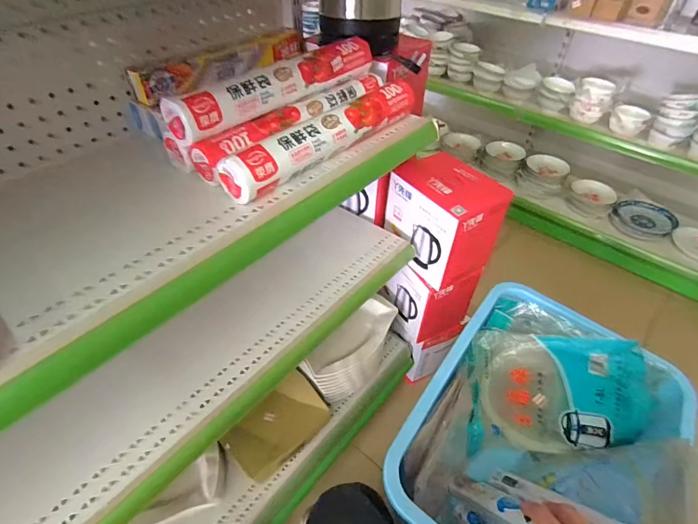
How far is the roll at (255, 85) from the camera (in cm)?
55.4
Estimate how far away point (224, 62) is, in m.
0.634
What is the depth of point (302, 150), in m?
0.526
